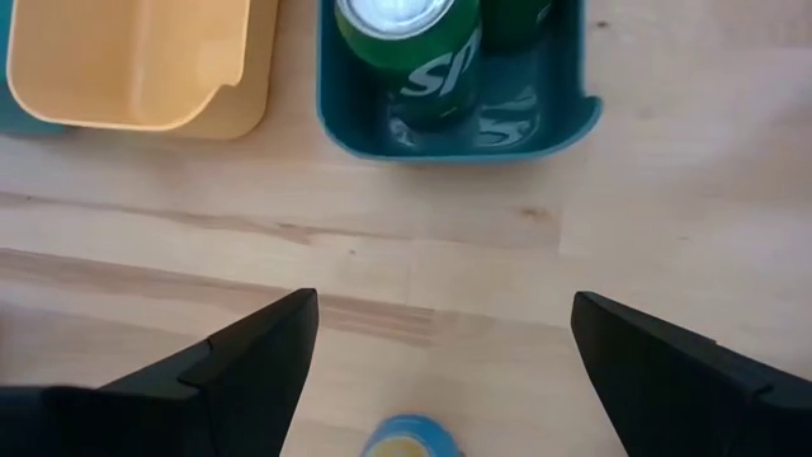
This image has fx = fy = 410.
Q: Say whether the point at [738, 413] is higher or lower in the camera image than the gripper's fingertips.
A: The point at [738, 413] is lower in the camera image.
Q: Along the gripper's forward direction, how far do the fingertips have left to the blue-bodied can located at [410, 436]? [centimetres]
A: 9.0 centimetres in the pointing direction.
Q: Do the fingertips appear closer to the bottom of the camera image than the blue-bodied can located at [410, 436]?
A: No.
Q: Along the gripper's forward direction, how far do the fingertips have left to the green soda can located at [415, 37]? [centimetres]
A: 8.5 centimetres in the pointing direction.
